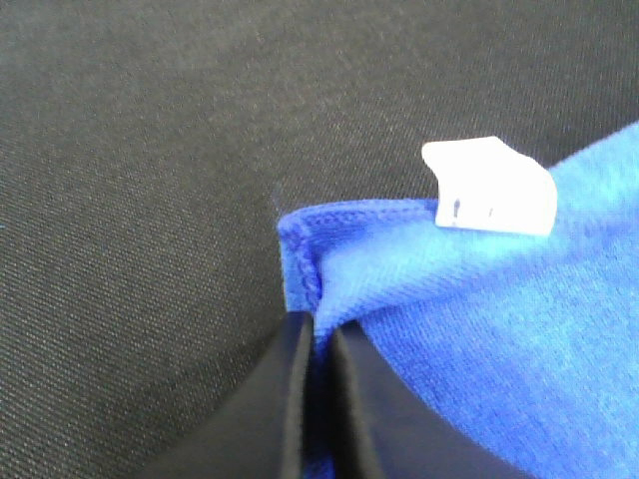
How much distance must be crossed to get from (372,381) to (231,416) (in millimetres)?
25

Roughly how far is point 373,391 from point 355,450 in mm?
16

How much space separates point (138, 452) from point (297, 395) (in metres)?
0.12

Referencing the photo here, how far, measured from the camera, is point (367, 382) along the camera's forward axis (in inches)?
3.33

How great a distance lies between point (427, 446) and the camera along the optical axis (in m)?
0.07

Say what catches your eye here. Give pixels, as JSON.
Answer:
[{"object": "tag", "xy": [490, 186]}]

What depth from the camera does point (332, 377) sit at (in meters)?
0.10

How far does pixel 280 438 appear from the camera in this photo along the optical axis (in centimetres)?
6.8

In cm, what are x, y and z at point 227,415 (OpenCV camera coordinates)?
(-1.4, 3.0, 7.4)

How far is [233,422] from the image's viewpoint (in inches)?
2.84

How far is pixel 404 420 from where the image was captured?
0.240ft

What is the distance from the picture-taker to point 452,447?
0.216 ft

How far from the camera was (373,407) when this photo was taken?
3.02 inches

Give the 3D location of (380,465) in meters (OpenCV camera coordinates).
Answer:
(0.008, 0.030, 0.061)
